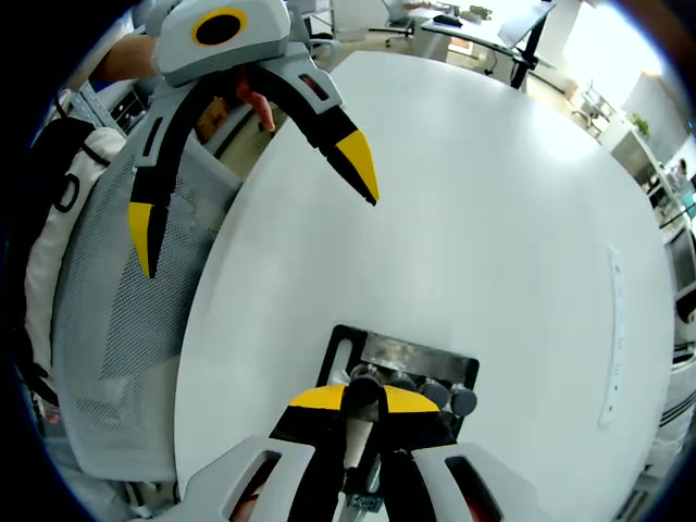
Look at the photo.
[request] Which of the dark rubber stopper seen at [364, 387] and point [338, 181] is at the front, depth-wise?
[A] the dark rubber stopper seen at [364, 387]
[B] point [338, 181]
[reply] [A]
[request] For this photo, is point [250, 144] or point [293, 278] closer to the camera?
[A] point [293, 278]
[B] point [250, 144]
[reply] [A]
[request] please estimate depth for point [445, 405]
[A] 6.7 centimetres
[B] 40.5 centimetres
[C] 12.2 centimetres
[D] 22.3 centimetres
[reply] [C]
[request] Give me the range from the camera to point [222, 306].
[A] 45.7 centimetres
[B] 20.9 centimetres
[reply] [B]
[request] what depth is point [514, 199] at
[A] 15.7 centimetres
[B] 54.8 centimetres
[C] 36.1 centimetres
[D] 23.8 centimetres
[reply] [D]
